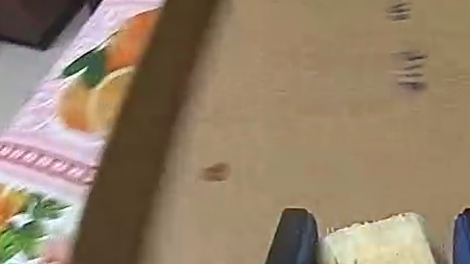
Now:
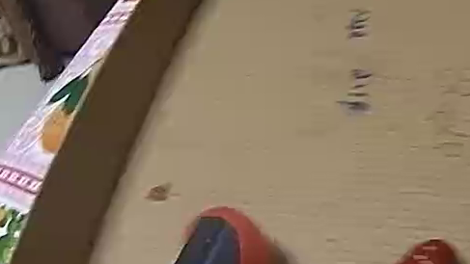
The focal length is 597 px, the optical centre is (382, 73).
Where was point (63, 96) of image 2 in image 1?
[78, 70]
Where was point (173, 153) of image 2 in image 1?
[221, 131]
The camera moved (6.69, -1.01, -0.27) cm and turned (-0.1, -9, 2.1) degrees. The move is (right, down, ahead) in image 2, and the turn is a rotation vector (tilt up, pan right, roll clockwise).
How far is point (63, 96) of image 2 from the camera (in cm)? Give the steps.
In image 1: (78, 70)
Lens distortion: too large to triangulate
Depth by eye ≈ 29.3 cm
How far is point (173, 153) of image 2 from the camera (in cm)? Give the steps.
In image 1: (221, 131)
Lens distortion: too large to triangulate
Depth by eye ≈ 25.6 cm
